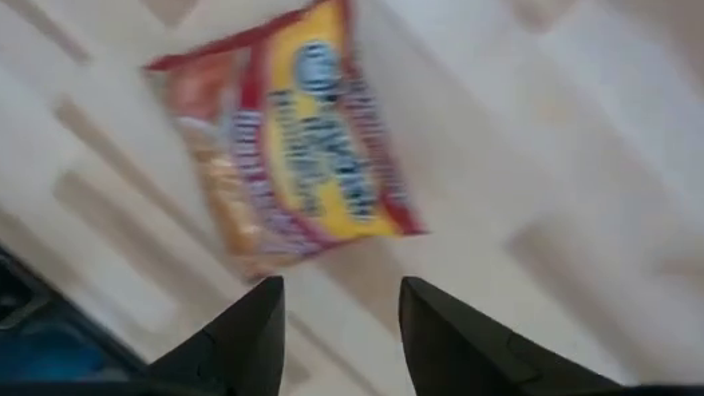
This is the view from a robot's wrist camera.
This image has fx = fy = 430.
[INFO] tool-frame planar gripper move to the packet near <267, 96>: left 2.8 cm and up 3.9 cm
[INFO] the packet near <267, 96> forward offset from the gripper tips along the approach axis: 11.6 cm
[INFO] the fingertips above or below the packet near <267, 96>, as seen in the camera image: below
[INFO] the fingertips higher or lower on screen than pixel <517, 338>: higher
